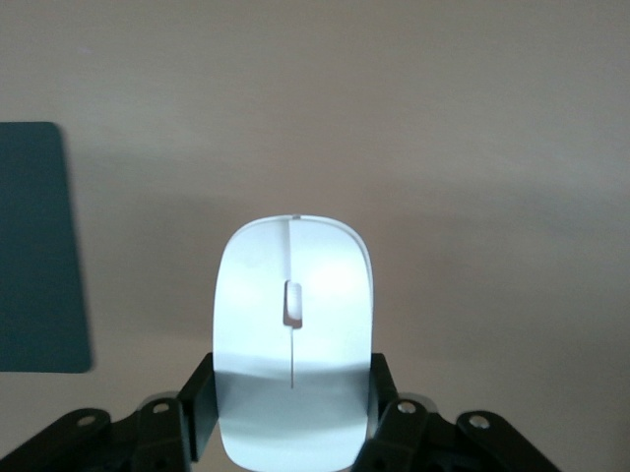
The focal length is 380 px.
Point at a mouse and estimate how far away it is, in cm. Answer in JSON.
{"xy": [291, 322], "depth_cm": 14.1}
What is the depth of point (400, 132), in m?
0.278
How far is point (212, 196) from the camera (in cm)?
29.2
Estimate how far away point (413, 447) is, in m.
0.090
